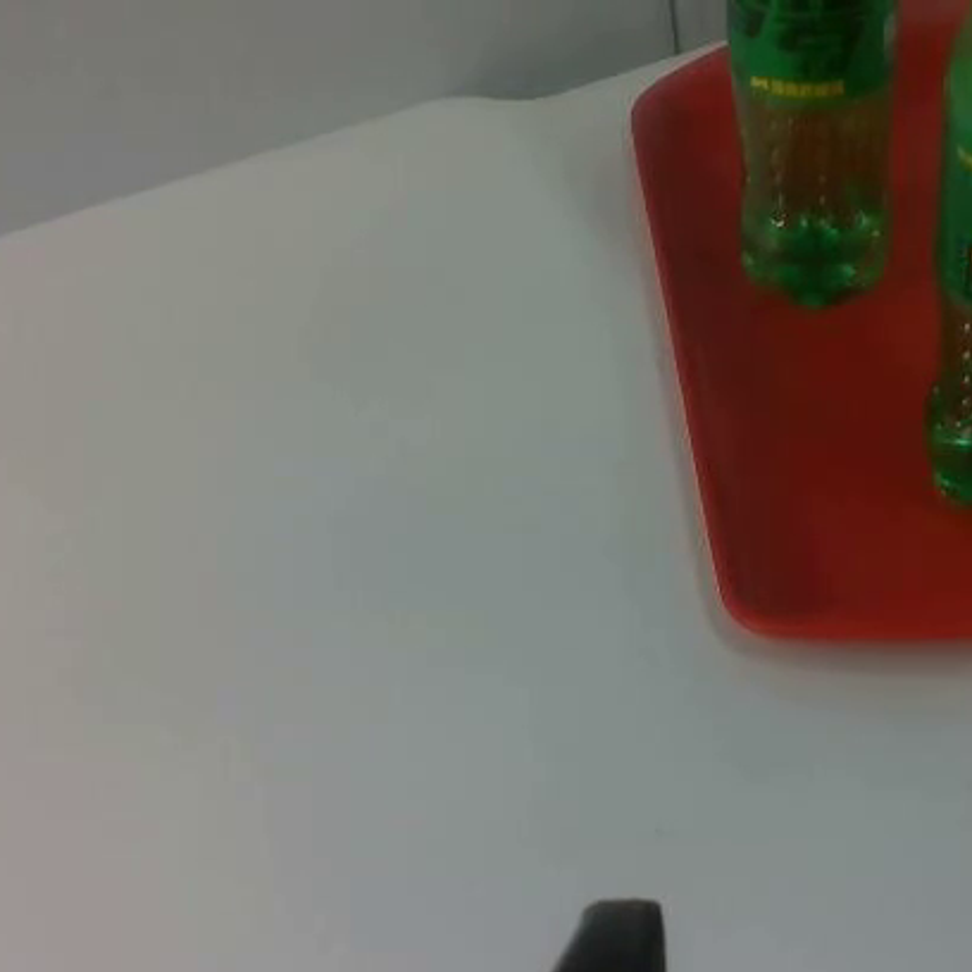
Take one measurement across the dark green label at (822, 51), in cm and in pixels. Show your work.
Real size ≈ 5.8 cm
Edges: (732, 51), (892, 51)
Size in the image = 892 - 732 = 160 px
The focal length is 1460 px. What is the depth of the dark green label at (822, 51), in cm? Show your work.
Depth = focal length · real size / size in the image = 1460 · 5.8 / 160 = 52.9 cm
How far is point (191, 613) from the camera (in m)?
0.531
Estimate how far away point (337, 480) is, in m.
0.570
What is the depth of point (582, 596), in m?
0.522
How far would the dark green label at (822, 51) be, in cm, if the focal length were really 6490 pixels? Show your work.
Depth = focal length · real size / size in the image = 6490 · 5.8 / 160 = 235.3 cm
